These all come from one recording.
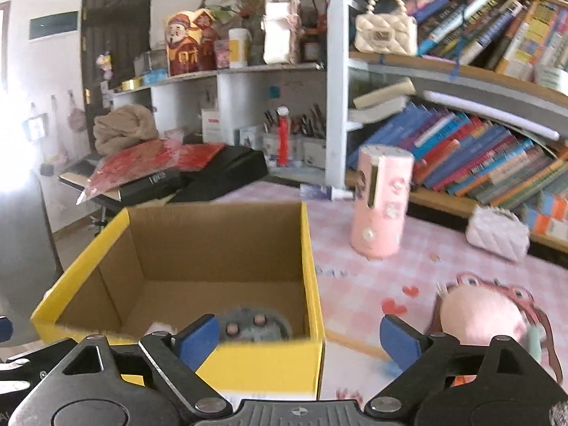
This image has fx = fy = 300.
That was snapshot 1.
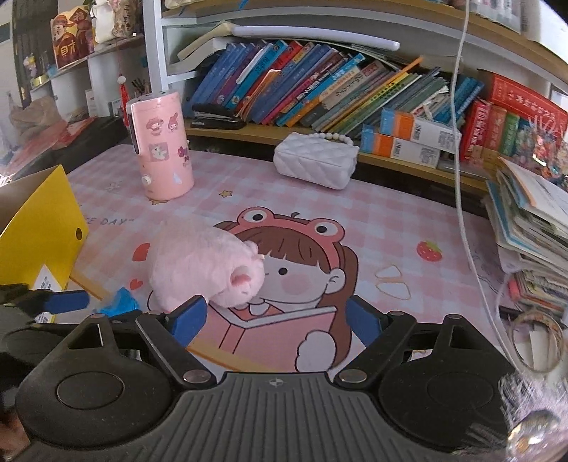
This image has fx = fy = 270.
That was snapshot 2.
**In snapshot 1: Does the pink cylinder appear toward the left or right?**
right

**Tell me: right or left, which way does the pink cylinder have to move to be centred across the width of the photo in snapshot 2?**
right

